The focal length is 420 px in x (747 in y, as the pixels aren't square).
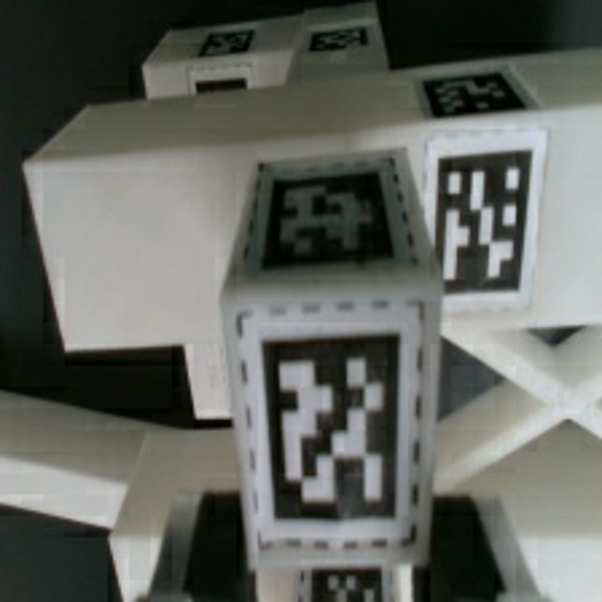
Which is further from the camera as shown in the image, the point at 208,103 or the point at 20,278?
the point at 20,278

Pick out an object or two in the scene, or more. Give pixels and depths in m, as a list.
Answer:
- panel [162, 162]: 0.102 m
- post [329, 323]: 0.060 m

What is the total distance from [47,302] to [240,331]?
222mm

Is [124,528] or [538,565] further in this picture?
[124,528]

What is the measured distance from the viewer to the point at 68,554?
289 mm

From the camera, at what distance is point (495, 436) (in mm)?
129

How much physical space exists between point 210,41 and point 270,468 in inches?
5.50

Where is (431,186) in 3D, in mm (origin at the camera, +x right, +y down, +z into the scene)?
(28, -14, 96)

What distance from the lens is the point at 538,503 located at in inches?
5.00

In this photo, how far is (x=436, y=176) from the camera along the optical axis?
0.095 m

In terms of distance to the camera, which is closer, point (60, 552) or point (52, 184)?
point (52, 184)

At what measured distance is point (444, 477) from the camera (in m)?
0.131

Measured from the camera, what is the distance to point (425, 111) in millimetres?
96

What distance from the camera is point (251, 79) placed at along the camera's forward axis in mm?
166

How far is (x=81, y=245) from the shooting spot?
0.110 m

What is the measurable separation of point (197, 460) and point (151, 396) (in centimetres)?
9.8

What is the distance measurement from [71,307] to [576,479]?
0.150 m

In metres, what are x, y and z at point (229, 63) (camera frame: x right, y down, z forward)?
(-0.030, -0.052, 0.167)
